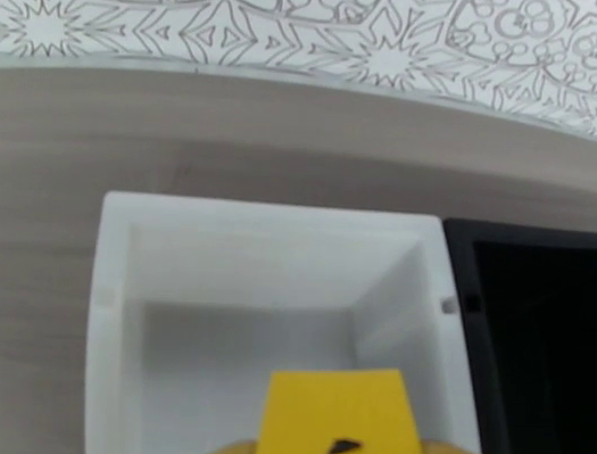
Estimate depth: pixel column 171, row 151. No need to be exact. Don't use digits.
Twenty-five centimetres
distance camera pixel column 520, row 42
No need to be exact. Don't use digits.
Thirty centimetres
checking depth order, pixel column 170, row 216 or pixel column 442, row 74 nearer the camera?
Pixel column 170, row 216
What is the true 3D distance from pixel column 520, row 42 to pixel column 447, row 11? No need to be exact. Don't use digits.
Seven centimetres
